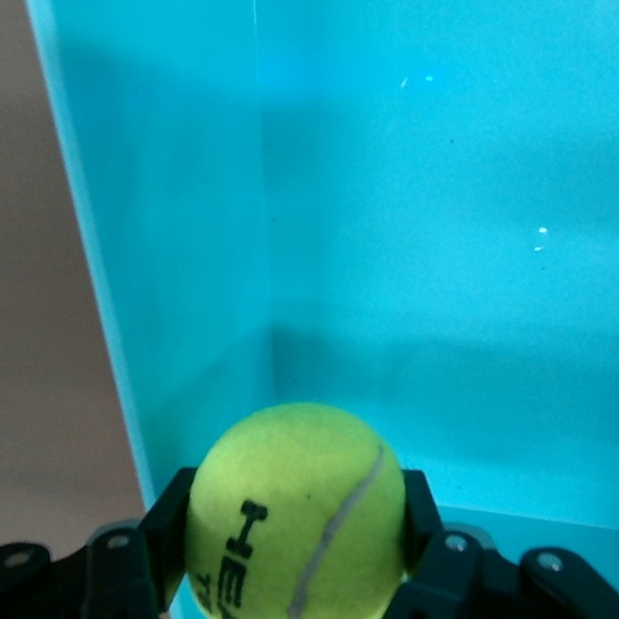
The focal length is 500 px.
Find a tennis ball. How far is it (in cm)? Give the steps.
Position in the image: (298, 506)
Edges: (188, 511), (402, 511)
Size in pixels = 402 − 188 = 214 px
Real size ≈ 5.6 cm
Distance = focal length × real size / size in pixels = 500 × 5.6 / 214 = 13.1 cm
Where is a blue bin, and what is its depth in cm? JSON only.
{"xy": [453, 219], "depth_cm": 20.4}
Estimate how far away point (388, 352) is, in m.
0.238
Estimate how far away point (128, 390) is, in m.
0.139
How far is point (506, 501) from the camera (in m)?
0.267
